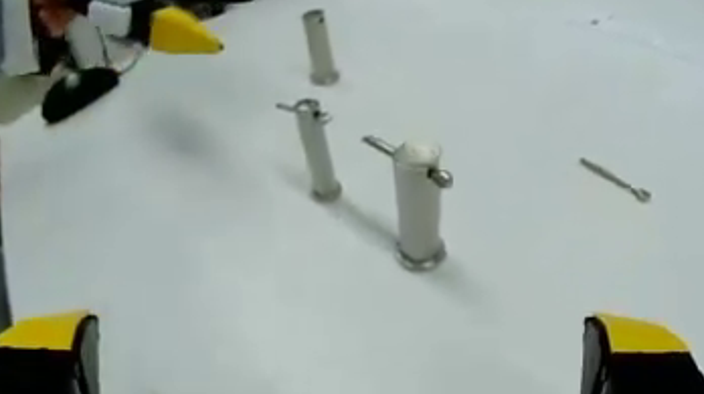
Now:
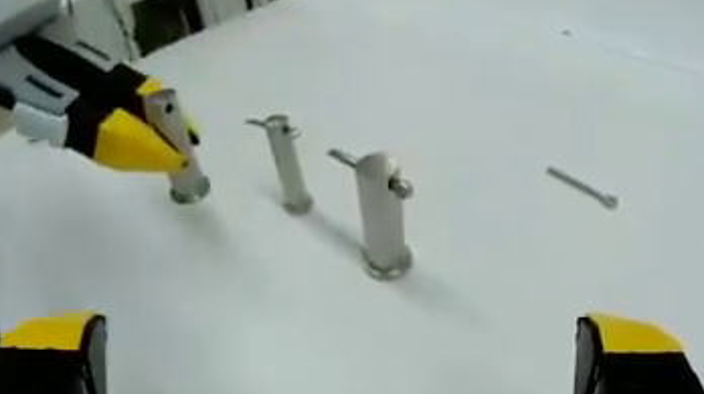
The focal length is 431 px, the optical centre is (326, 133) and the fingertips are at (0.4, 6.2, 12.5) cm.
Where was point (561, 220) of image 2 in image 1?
[592, 213]
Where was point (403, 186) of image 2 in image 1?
[443, 176]
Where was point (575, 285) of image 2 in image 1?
[602, 278]
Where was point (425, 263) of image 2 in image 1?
[457, 255]
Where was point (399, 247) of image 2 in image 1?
[434, 239]
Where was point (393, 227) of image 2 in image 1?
[429, 217]
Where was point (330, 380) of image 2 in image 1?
[358, 375]
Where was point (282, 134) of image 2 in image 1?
[312, 119]
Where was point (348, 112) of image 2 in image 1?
[377, 98]
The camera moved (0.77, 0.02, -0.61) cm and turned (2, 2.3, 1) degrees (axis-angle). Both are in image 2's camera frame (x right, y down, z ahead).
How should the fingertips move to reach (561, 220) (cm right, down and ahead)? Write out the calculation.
Same point in image 1: (592, 213)
Lens distortion: too large to triangulate
Depth ~ 21.5 cm
Right of the camera ~ 13.3 cm
Down from the camera ~ 4.9 cm
From the fingertips = (right, down, depth) - fingertips = (13.3, 4.9, 21.5) - (0.4, 6.2, 12.5) = (12.9, -1.3, 9.0) cm
Would closing now pinch that exact spot? no
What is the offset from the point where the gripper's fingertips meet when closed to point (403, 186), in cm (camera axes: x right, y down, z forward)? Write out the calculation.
Same point in image 1: (443, 176)
Lens distortion: small
With the camera's turn undone = (443, 176) rotated by (-2, -2.3, -1) degrees = (426, 189)
Shift in x = 426 - 403 = 23 px
Pixels from centre = 426 - 326 = 100 px
Depth = (focal length * move right - pixels from centre * move ahead) / shift = (431 * 0.77 - 100 * (-0.61)) / 23 = (331.87 - (-61)) / 23 = 392.87 / 23 = 17.1 cm
Right of the camera = (x - centre x) * depth / focal length = (403 - 326) * 17.1 / 431 = 3.1 cm
Down from the camera = (y - centre y) * depth / focal length = (186 - 133) * 17.1 / 431 = 2.1 cm
From the fingertips = (right, down, depth) - fingertips = (3.1, 2.1, 17.1) - (0.4, 6.2, 12.5) = (2.7, -4.1, 4.6) cm
Would closing now pinch that exact spot? no
